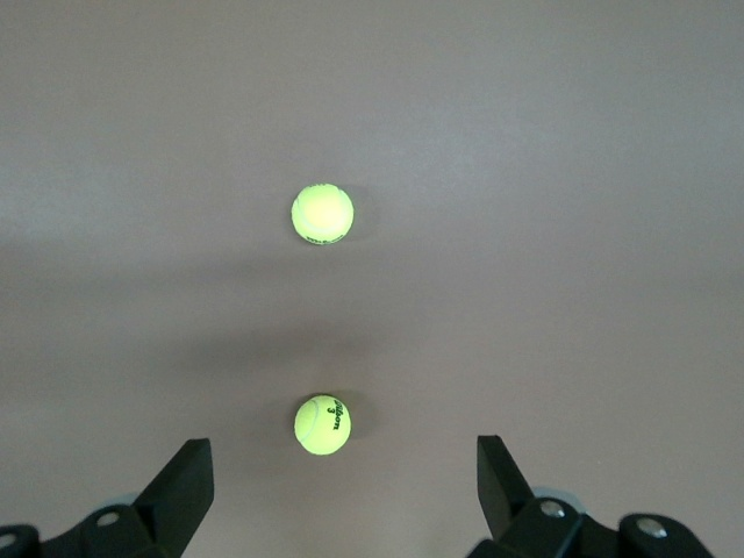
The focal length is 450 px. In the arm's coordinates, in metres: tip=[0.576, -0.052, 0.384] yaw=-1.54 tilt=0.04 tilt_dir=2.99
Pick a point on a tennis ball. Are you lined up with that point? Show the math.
Tennis ball: at (321, 421)
Where the gripper would land: (365, 279)
Error right in the image ≈ -0.053 m
Error up in the image ≈ -0.155 m
Image right, in the arm's axes = (cos(yaw), sin(yaw)) = (cos(-1.54), sin(-1.54)) = (0.031, -1.000)
Image up, in the arm's axes = (-sin(yaw), cos(yaw)) = (1.000, 0.031)
Move = error right * image right + error up * image up = -0.053 * (0.031, -1.000) + (-0.155) * (1.000, 0.031) = (-0.157, 0.048) m
Goal = tip + move = (0.576, -0.052) + (-0.157, 0.048) = (0.419, -0.004) m
Length of the move = sqrt((-0.157)^2 + 0.048^2) = 0.164 m
Lined up (within 0.02 m)? 0.164 >= 0.02, so no
